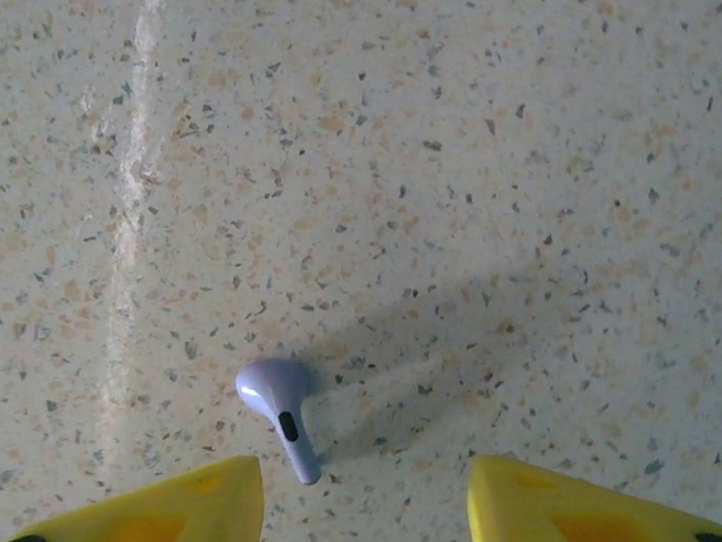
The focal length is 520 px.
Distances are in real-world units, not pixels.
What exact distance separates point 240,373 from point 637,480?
0.103 meters

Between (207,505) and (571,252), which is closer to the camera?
(207,505)

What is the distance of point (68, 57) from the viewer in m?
0.124

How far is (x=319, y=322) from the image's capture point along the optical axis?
0.417ft

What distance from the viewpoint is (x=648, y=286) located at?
12.5 centimetres

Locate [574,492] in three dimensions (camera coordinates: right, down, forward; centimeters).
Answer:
(3.0, 3.2, 7.3)

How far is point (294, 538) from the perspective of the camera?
0.430 ft

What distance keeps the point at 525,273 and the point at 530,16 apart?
60 millimetres

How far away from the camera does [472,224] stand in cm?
12.5

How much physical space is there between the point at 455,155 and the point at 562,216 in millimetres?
30

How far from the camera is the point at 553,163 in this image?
124 mm

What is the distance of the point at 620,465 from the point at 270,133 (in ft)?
0.391

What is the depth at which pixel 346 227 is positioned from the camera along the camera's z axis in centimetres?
12.5

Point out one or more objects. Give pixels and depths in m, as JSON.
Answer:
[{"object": "tabletop", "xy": [488, 164], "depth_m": 0.124}]

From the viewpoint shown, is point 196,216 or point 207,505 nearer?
point 207,505

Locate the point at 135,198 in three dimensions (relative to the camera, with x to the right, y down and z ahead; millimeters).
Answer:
(-55, -18, 126)

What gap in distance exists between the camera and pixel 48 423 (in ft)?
0.426
